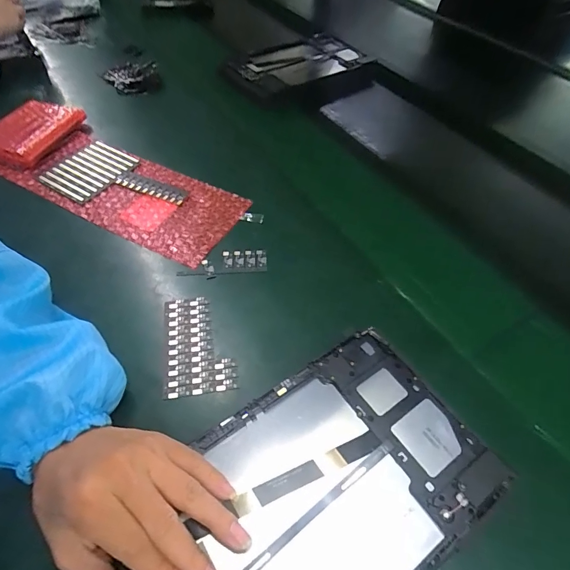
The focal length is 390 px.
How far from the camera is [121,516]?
0.214 metres

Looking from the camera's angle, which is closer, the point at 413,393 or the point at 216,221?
the point at 413,393

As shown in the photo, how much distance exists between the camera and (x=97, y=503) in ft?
0.689

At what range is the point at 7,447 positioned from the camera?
10.03 inches

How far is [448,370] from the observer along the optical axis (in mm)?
334

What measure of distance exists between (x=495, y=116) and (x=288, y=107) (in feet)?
1.335

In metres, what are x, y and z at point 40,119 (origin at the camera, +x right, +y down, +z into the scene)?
(-0.339, -0.230, 0.538)

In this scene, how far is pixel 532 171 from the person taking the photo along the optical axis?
539 mm

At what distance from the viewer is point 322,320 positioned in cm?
47.7

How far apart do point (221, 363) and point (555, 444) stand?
272 mm

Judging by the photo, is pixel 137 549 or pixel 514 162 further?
pixel 514 162

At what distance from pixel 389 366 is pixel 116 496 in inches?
8.22

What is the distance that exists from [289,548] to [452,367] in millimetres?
204

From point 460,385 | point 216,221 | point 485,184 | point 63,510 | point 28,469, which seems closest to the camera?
point 63,510

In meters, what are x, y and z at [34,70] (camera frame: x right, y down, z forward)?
(-0.421, -0.361, 0.650)

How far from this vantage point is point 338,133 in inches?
23.01

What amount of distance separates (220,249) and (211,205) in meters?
0.068

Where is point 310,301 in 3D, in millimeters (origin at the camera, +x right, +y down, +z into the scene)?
(31, 20, 468)

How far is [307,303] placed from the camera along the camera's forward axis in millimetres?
471

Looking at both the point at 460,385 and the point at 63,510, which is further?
the point at 460,385

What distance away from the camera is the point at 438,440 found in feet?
0.910

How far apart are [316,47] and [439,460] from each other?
2.349 feet

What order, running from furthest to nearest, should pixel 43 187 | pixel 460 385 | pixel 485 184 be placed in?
1. pixel 485 184
2. pixel 43 187
3. pixel 460 385
